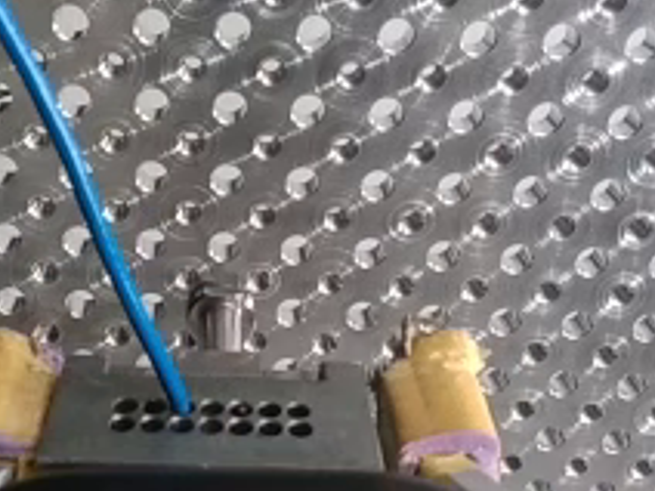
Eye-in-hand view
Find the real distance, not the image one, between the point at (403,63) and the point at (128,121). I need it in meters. 0.071 metres.
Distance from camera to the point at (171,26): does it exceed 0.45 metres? No.
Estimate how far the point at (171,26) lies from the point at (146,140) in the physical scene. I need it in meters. 0.031 metres.
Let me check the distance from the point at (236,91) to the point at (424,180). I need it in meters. 0.056 metres.
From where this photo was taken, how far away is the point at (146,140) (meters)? 0.238 metres.
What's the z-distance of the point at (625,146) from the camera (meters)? 0.252 metres.
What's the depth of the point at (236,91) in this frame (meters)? 0.235 metres.
